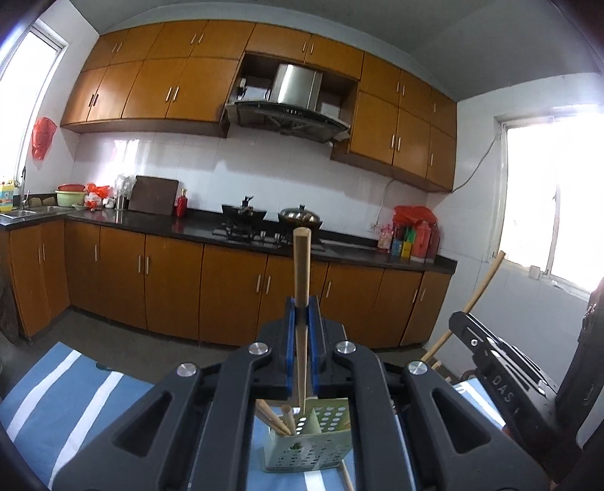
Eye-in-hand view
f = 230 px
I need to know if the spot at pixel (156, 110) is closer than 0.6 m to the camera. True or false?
false

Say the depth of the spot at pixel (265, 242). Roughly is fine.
About 1.38 m from the camera.

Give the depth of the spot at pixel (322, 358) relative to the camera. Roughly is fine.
It's 0.07 m away.

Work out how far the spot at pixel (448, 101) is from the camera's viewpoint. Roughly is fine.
Approximately 1.61 m.

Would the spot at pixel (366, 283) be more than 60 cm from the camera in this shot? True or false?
true

